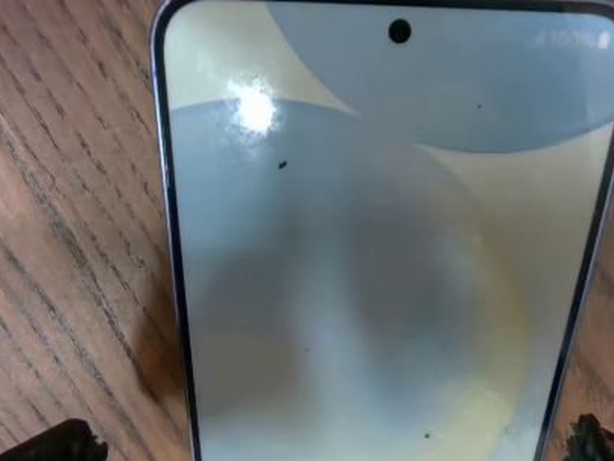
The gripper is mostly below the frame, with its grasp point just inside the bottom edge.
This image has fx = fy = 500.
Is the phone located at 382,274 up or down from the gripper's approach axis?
Up.
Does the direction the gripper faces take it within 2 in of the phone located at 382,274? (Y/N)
Y.
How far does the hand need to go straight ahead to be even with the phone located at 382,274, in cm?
1.0 cm.
